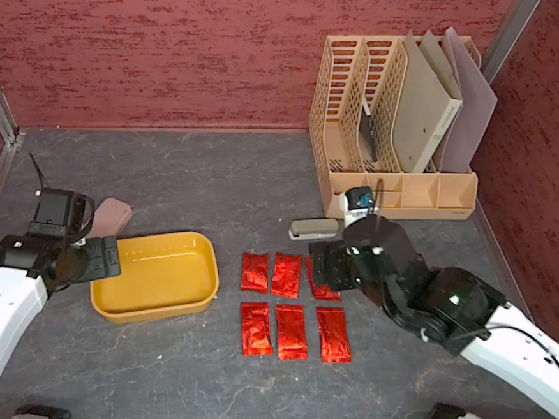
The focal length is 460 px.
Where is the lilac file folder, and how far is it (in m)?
(462, 147), 1.028 m
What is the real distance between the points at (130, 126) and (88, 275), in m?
0.614
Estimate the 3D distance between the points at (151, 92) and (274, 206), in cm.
42.3
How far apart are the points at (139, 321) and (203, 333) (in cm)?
12.7
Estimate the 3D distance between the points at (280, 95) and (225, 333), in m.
0.611
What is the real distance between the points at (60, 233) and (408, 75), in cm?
80.6
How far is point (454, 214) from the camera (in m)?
1.037
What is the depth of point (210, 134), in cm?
123.6
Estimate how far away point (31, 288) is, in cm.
52.1
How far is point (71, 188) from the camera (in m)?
1.112
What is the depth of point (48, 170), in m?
1.159
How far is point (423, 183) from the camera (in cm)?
103.1
